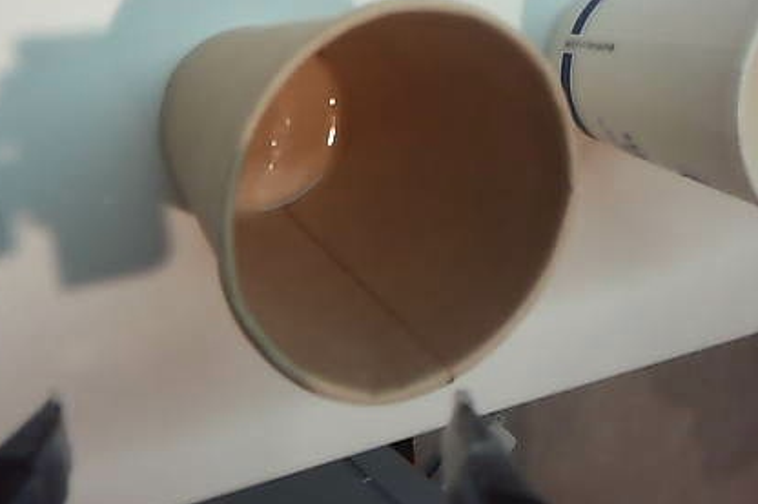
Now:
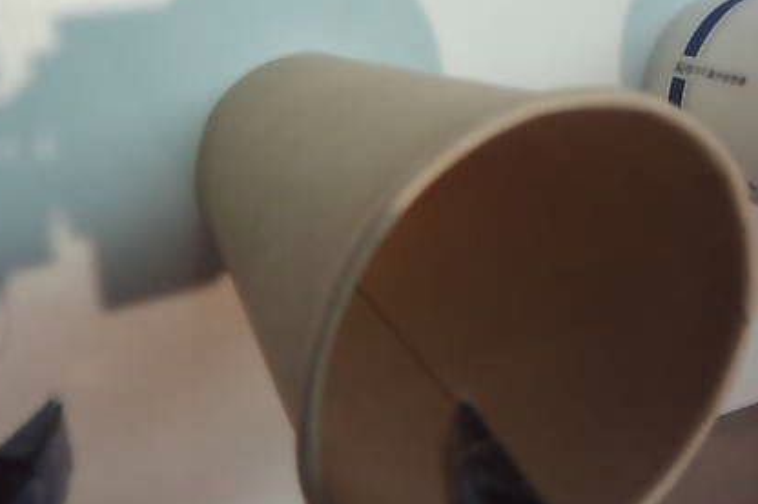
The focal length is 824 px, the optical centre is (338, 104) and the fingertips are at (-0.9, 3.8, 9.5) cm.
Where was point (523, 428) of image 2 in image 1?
[415, 298]
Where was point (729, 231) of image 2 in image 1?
[550, 117]
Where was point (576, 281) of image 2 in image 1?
[457, 186]
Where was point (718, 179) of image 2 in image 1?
[536, 73]
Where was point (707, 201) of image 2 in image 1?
[531, 94]
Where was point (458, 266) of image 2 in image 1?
[373, 195]
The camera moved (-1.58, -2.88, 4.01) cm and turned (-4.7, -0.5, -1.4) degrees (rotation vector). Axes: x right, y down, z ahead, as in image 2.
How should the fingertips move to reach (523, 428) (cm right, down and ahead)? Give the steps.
In image 1: (415, 298)
Lens distortion: small
Corrected for the turn = (415, 298) rotated by (4.7, 0.5, 1.4) degrees = (417, 230)
Parallax in y = 230 - 428 = -198 px
Pixels from centre = 230 - 104 = 126 px
Depth = (focal length * move down - pixels from centre * move ahead) / parallax = (824 * (-2.88) - 126 * 4.01) / (-198) = (-2373.12 - 505.26) / (-198) = -2878.38 / (-198) = 14.5 cm
Right of the camera = (x - centre x) * depth / focal length = (523 - 338) * 14.5 / 824 = 3.3 cm
Down from the camera = (y - centre y) * depth / focal length = (428 - 104) * 14.5 / 824 = 5.7 cm
From the fingertips = (right, down, depth) - fingertips = (3.3, 5.7, 14.5) - (-0.9, 3.8, 9.5) = (4.2, 1.9, 5.0) cm
Is that point where the fingertips would close? no
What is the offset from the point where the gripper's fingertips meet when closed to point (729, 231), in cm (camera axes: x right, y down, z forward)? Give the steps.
In image 1: (550, 117)
Lens distortion: small
Corrected for the turn = (550, 117) rotated by (4.7, 0.5, 1.4) degrees = (559, 55)
Parallax in y = 55 - 231 = -176 px
Pixels from centre = 55 - 104 = -49 px
Depth = (focal length * move down - pixels from centre * move ahead) / parallax = (824 * (-2.88) - (-49) * 4.01) / (-176) = (-2373.12 - (-196.49)) / (-176) = -2176.63 / (-176) = 12.4 cm
Right of the camera = (x - centre x) * depth / focal length = (729 - 338) * 12.4 / 824 = 5.9 cm
Down from the camera = (y - centre y) * depth / focal length = (231 - 104) * 12.4 / 824 = 1.9 cm
From the fingertips = (right, down, depth) - fingertips = (5.9, 1.9, 12.4) - (-0.9, 3.8, 9.5) = (6.8, -1.9, 2.9) cm
Is that point where the fingertips would close? no
